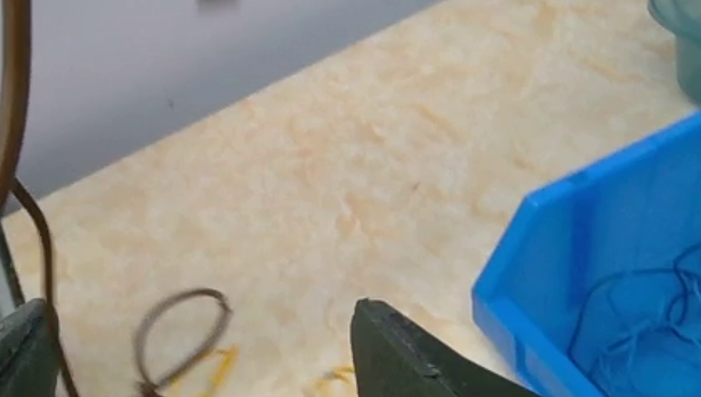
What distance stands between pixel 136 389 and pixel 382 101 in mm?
341

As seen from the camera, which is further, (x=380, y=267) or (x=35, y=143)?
(x=35, y=143)

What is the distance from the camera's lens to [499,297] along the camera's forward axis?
0.43 m

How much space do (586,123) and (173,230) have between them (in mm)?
344

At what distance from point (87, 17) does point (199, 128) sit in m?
0.14

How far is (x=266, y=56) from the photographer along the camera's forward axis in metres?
0.76

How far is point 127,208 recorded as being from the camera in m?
0.62

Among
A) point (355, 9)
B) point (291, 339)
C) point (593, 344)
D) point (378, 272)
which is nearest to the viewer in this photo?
point (593, 344)

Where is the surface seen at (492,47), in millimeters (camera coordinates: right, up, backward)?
(128, 140, -709)

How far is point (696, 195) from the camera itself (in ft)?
1.55

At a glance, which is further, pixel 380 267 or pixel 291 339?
pixel 380 267

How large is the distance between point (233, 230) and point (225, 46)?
0.771ft

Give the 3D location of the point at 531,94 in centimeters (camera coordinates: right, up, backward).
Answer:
(14.9, 8.8, -64.9)

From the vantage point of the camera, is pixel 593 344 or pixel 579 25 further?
pixel 579 25

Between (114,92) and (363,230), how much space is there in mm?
300

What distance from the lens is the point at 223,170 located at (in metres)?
0.64

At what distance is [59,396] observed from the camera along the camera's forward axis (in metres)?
0.49

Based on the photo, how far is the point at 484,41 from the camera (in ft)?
2.35

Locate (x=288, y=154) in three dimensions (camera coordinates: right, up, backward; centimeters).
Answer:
(-5.7, 3.8, -64.1)

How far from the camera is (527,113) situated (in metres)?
0.63

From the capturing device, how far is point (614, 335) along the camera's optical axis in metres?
0.47

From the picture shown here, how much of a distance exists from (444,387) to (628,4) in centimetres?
69.9

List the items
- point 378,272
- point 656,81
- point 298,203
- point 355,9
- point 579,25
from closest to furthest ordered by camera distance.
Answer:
point 378,272 < point 298,203 < point 656,81 < point 579,25 < point 355,9
